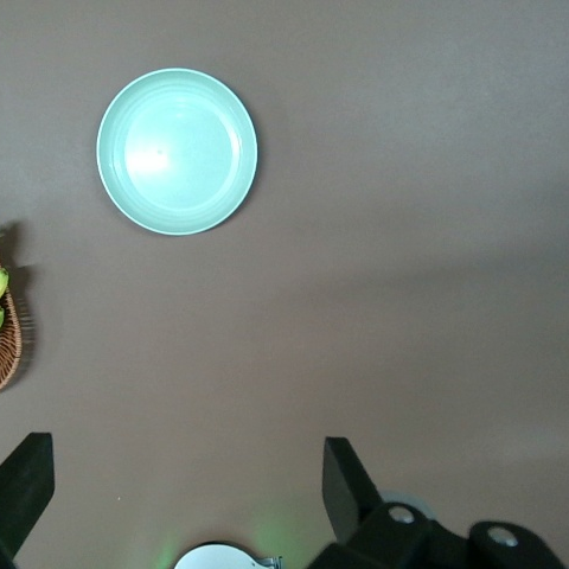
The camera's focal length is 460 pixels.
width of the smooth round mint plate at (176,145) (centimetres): 19.6
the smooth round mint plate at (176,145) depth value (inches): 22.8
